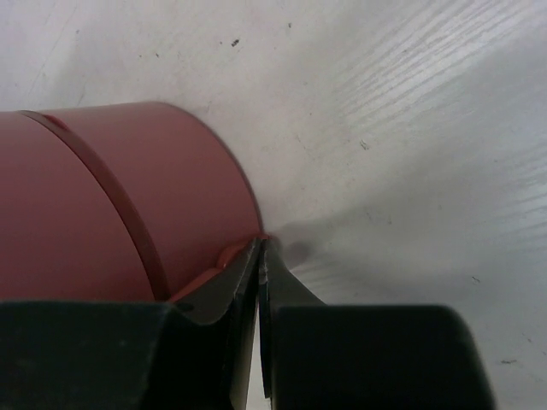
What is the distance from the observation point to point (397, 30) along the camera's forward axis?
0.115 metres

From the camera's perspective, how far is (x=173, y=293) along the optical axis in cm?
12.7

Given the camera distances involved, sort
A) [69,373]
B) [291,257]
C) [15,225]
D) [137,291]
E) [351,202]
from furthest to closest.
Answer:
[291,257]
[351,202]
[137,291]
[15,225]
[69,373]

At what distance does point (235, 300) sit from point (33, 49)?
255 millimetres

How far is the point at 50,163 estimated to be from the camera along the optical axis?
11.1 centimetres

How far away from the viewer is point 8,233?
3.71 inches

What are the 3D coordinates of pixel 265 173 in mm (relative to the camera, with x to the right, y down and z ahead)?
(-4, -18, 163)

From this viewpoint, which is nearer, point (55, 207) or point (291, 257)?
point (55, 207)

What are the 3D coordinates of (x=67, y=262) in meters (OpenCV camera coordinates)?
(-0.064, 0.016, 0.103)

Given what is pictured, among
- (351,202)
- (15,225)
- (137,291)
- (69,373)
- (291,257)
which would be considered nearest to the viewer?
(69,373)

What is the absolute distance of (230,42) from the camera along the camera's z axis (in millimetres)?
150

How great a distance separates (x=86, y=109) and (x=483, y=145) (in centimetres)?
15.8

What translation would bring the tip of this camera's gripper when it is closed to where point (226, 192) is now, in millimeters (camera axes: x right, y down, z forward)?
(-16, -25, 7)

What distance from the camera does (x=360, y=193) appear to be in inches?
5.54

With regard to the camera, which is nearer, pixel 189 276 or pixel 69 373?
pixel 69 373

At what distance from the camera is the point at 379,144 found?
130mm

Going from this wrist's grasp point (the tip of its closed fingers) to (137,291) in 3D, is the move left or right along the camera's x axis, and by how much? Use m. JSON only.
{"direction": "left", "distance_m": 0.042}

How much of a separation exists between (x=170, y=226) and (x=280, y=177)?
56 mm

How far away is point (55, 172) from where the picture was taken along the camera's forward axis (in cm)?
11.1

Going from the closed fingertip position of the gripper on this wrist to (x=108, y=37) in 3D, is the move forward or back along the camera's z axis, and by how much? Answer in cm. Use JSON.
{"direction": "forward", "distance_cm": 3.9}

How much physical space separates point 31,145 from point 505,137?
159 mm

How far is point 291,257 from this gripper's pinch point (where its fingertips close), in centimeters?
2.7

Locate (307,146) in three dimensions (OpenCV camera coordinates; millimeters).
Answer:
(15, -28, 147)

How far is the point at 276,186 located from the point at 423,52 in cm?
8.1

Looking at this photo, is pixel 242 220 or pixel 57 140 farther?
pixel 242 220

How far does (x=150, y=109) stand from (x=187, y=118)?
18mm

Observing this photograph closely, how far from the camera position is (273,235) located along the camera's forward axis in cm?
17.2
